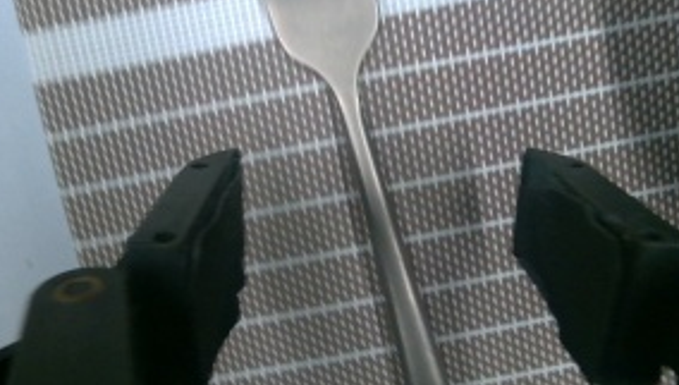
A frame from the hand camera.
Where in the image can you see a fork?
Answer:
(355,108)
